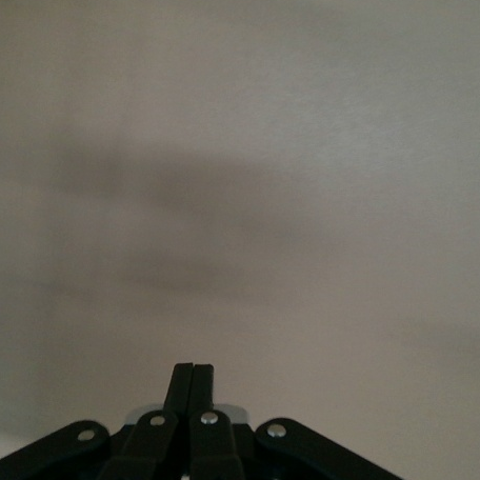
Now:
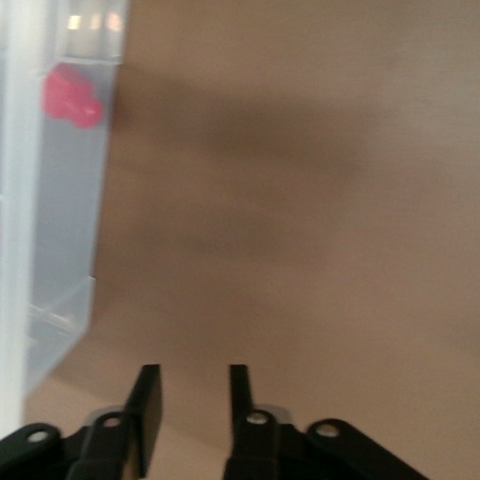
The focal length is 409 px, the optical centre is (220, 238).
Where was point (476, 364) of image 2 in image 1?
[199, 294]
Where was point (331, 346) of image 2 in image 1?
[76, 296]
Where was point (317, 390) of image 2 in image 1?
[72, 343]
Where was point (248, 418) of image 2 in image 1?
on the gripper
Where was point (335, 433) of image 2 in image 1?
on the gripper
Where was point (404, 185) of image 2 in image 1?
[110, 131]
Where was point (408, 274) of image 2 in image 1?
[129, 214]
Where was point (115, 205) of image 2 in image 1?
out of view
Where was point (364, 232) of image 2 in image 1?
[85, 177]
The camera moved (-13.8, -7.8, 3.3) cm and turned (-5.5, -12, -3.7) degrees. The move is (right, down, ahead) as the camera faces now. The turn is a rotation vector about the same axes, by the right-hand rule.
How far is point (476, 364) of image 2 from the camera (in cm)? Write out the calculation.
Match in image 1: (199, 294)
Lens distortion: small
With the camera's turn undone = (199, 294) rotated by (5.5, 12, 3.7) degrees = (283, 256)
Parallax in x = 283 - 476 = -193 px
Pixels from centre = 283 - 220 = 63 px
Depth = (focal length · move right - pixels from centre · move ahead) / parallax = (409 · (-13.8) - 63 · 3.3) / (-193) = (-5644.2 - 207.9) / (-193) = -5852.1 / (-193) = 30.3 cm
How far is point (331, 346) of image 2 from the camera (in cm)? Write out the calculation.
Match in image 1: (76, 296)
Lens distortion: small
With the camera's turn undone = (76, 296) rotated by (5.5, 12, 3.7) degrees = (166, 248)
Parallax in x = 166 - 331 = -165 px
Pixels from centre = 166 - 220 = -54 px
Depth = (focal length · move right - pixels from centre · move ahead) / parallax = (409 · (-13.8) - (-54) · 3.3) / (-165) = (-5644.2 - (-178.2)) / (-165) = -5466 / (-165) = 33.1 cm
